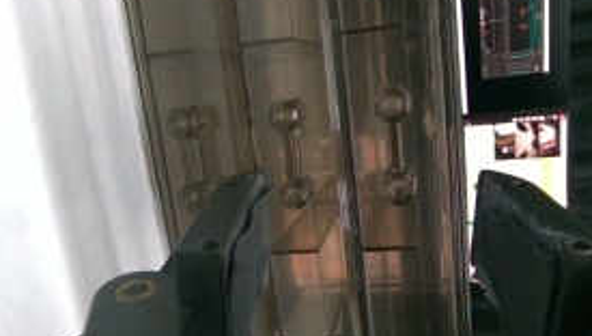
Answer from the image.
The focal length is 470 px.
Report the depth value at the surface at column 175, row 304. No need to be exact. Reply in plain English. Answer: Looks like 66 mm.
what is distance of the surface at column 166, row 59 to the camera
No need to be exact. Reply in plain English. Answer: 160 mm or so.
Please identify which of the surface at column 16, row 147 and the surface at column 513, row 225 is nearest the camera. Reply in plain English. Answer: That's the surface at column 513, row 225.
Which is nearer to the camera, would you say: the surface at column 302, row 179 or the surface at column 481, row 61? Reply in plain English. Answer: Closer: the surface at column 302, row 179
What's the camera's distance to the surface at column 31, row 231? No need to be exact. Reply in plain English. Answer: The surface at column 31, row 231 sits about 120 mm away.
